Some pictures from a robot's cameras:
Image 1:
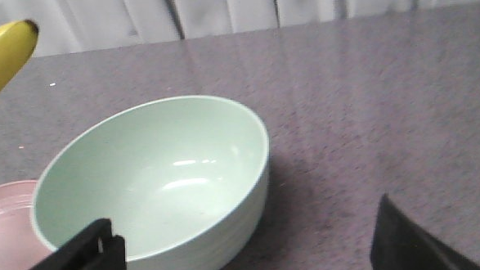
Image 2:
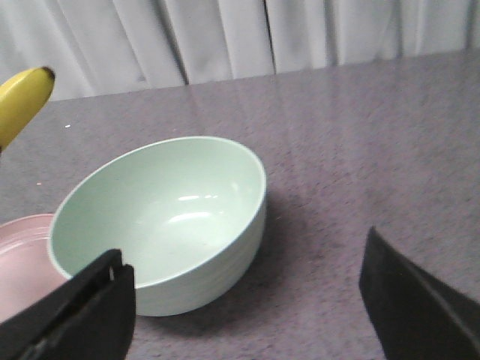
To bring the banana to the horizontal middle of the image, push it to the right.
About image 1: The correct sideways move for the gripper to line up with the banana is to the left.
